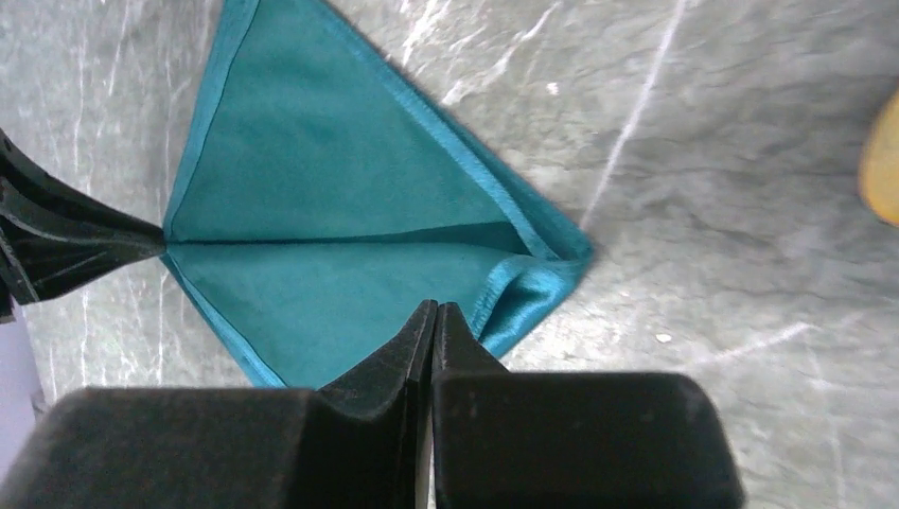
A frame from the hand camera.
Query: Is the teal napkin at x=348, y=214 within 4 centimetres of the gripper's line of approach?
Result: No.
Query: How far ahead along the tool axis is the teal napkin from the TCP (centimetres)? Just the number.
Result: 9.4
